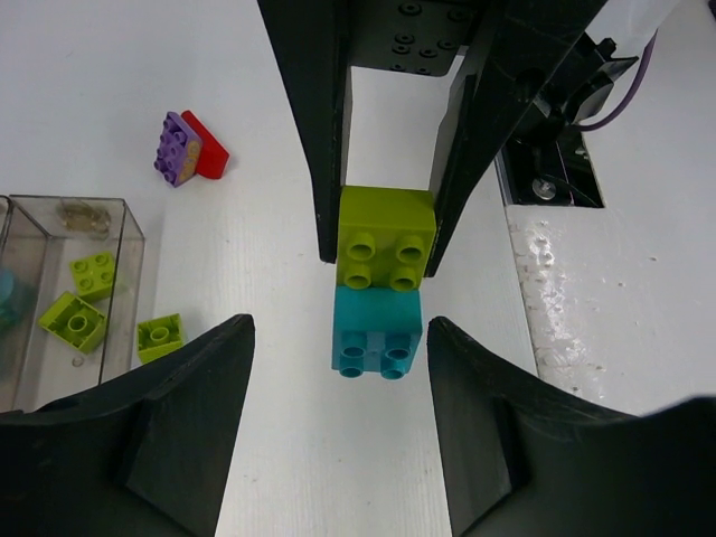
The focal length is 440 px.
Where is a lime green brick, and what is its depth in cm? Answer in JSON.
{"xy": [386, 224], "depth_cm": 13.9}
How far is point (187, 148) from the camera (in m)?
0.377
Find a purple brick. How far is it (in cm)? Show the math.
Location: (180, 144)
Edges: (159, 145), (198, 155)
Size in the image = √((198 − 159)² + (155 − 145)²) = 40 px
Real size ≈ 3.7 cm
Distance = focal length × real size ÷ size in the image = 440 × 3.7 ÷ 40 = 40.7 cm
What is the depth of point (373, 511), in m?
0.342
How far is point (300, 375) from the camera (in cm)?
37.0
